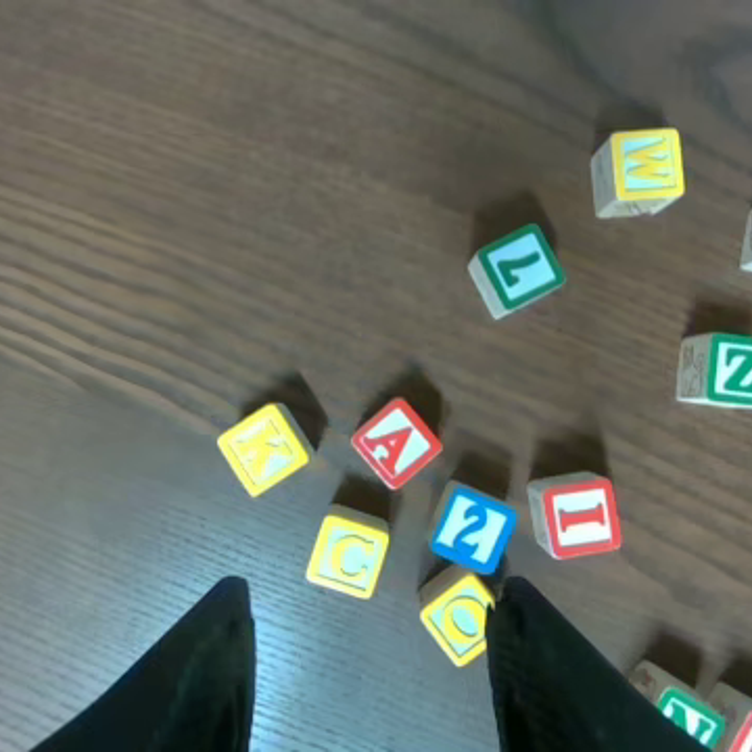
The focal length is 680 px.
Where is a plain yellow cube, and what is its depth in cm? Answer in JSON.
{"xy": [456, 598], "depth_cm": 29.0}
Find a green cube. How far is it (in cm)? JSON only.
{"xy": [517, 272], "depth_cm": 29.4}
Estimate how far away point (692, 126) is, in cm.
32.6
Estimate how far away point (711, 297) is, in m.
0.323
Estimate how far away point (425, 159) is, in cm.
32.7
